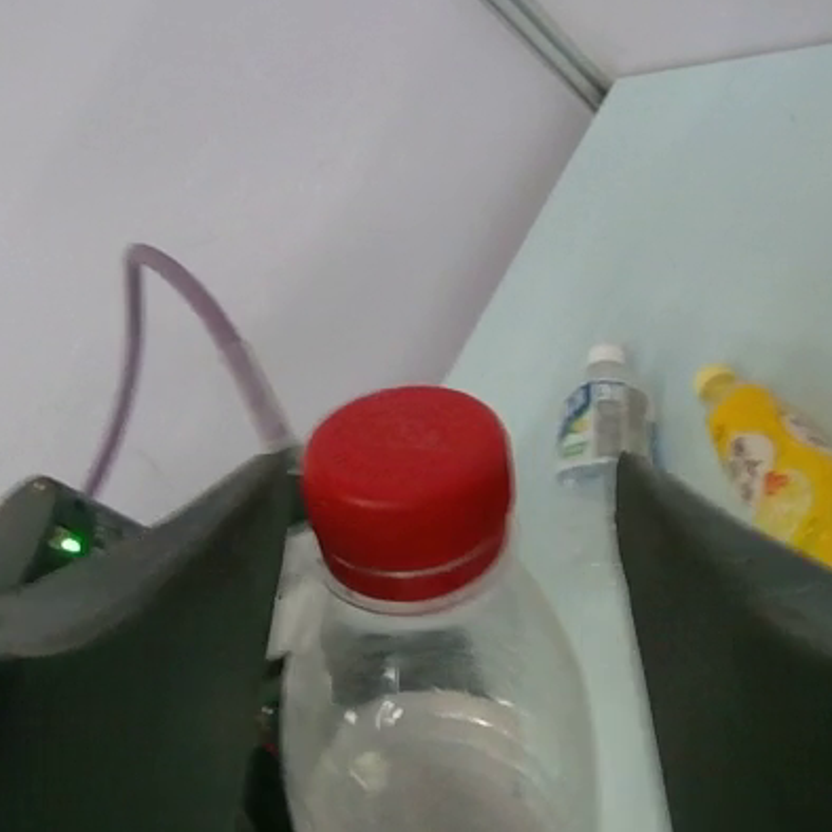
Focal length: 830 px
### Moving a pointer leftward across the image, is the yellow bottle at pixel (811, 499) reached after the red cap at pixel (408, 476)?
no

### Pulling a string tight with the red cap at pixel (408, 476) as the anchor and the yellow bottle at pixel (811, 499) as the far end, which way does it stretch in the image, left or right?
right

### Is it true that the red cap at pixel (408, 476) is closer to the camera than the yellow bottle at pixel (811, 499)?
yes

